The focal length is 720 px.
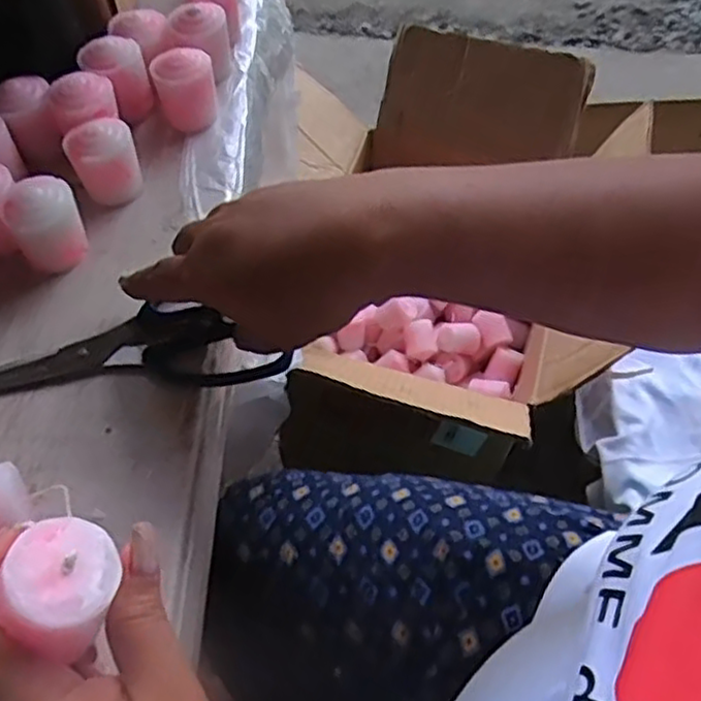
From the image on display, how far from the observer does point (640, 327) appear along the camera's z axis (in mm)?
337

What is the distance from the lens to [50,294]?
0.392 metres

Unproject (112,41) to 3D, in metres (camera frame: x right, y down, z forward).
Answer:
(-0.146, -0.189, 0.440)

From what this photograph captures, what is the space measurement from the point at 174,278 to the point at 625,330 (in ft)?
0.686

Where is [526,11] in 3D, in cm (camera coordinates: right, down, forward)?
(45.4, -87.5, 187.0)

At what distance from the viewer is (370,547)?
1.492 feet

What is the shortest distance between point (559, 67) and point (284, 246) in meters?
0.703

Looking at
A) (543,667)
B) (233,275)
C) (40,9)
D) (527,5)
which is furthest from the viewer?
(527,5)

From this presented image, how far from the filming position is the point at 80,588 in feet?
0.705

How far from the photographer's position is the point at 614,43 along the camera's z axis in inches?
72.15

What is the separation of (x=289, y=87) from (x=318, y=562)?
0.392 metres

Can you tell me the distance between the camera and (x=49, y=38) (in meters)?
0.446

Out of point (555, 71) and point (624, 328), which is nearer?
point (624, 328)

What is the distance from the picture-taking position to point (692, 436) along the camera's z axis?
0.862 meters

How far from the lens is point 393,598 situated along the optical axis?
42.9 centimetres

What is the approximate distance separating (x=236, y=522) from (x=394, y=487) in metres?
0.117

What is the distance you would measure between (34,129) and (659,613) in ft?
1.341

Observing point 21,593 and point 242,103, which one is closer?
point 21,593

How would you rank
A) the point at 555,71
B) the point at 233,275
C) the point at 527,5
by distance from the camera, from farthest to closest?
the point at 527,5 → the point at 555,71 → the point at 233,275

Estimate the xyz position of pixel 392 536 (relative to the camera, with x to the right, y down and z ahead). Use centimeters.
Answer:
(2.7, 11.7, 45.2)

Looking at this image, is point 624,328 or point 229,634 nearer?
point 624,328

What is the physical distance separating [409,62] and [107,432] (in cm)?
72.7

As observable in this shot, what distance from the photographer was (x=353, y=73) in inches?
68.65
